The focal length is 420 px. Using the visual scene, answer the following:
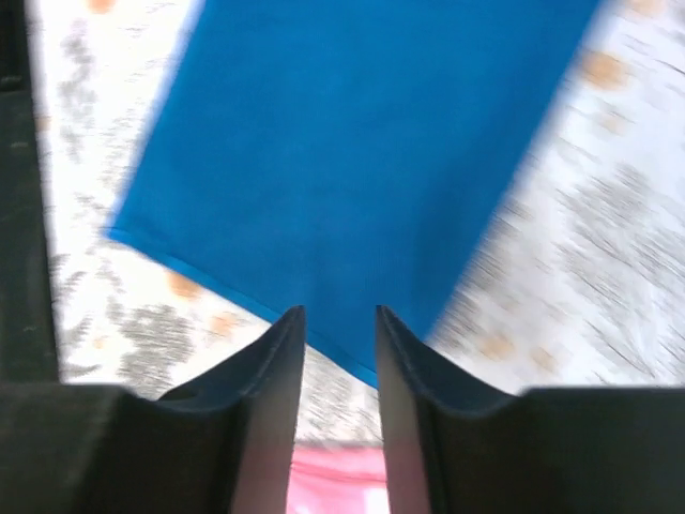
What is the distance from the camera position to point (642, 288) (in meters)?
0.229

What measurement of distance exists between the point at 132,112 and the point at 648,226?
0.338 meters

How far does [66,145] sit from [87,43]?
76 millimetres

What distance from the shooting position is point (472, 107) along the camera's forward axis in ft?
0.800

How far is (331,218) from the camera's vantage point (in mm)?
268

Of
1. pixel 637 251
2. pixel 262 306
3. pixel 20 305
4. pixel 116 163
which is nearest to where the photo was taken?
pixel 637 251

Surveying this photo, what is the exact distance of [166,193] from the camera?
292mm

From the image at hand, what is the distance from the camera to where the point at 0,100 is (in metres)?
0.329

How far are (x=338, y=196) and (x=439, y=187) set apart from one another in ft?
0.204

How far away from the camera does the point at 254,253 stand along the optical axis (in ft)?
0.918

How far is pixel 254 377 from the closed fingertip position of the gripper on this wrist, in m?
0.067

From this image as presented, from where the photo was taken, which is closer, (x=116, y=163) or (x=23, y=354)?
(x=116, y=163)

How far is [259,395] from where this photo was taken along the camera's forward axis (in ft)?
0.243

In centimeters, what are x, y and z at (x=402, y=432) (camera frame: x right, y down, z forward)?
(1.1, 3.0, 7.4)

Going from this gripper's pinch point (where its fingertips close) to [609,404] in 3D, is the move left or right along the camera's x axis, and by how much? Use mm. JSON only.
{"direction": "right", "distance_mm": 23}

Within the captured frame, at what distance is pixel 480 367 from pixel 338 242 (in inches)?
4.53

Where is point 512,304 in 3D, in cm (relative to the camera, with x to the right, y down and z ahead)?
(9.9, 2.5, 24.6)

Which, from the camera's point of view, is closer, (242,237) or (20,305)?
(242,237)

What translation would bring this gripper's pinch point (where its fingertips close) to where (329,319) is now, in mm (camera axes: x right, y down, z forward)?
(-8, 18, 123)

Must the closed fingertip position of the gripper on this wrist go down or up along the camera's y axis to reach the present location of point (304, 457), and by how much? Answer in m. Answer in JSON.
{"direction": "down", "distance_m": 0.109}

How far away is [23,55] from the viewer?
1.053ft

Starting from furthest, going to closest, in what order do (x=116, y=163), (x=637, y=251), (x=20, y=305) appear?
(x=20, y=305)
(x=116, y=163)
(x=637, y=251)

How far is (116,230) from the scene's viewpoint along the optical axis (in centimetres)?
30.1

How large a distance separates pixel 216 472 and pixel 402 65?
0.250 m

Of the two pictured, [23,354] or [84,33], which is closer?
[84,33]

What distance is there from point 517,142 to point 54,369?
374 millimetres

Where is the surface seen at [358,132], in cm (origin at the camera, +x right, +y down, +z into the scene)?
(0.9, -8.0, 25.9)
